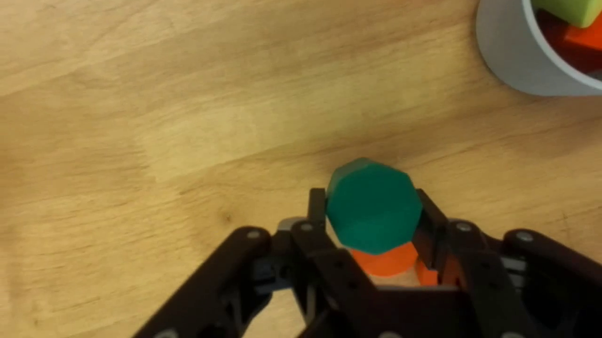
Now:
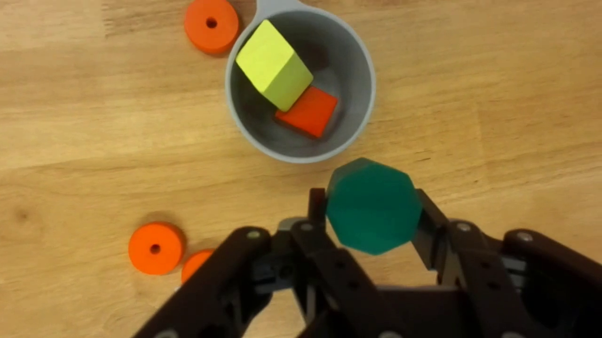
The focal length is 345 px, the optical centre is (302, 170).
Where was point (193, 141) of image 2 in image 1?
[412, 104]
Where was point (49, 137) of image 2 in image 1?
[245, 124]
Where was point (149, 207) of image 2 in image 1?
hidden
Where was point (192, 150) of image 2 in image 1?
[412, 116]
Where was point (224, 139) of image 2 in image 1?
[452, 95]
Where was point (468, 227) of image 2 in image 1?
on the gripper
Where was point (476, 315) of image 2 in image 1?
on the gripper
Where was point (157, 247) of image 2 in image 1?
hidden
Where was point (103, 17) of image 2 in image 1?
out of view
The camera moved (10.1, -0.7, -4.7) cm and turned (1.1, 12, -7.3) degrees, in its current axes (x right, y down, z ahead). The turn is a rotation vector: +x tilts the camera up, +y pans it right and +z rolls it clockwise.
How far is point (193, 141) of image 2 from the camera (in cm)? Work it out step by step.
Same point in image 1: (412, 104)
Lens distortion: small
Without the rotation = (412, 104) rotated by (-1.1, -12, 7.3) degrees = (343, 123)
Parallax in x = 343 - 193 = 150 px
Pixels from centre = 343 - 302 = 41 px
Depth = (focal length · move right - pixels from centre · move ahead) / parallax = (345 · 10.1 - 41 · (-4.7)) / 150 = (3484.5 - (-192.7)) / 150 = 3677.2 / 150 = 24.5 cm
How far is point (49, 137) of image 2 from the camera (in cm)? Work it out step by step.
Same point in image 1: (245, 124)
Lens distortion: small
Without the rotation = (245, 124) rotated by (-1.1, -12, 7.3) degrees = (174, 116)
Parallax in x = 174 - 49 = 125 px
Pixels from centre = 174 - 302 = -128 px
Depth = (focal length · move right - pixels from centre · move ahead) / parallax = (345 · 10.1 - (-128) · (-4.7)) / 125 = (3484.5 - 601.6) / 125 = 2882.9 / 125 = 23.1 cm
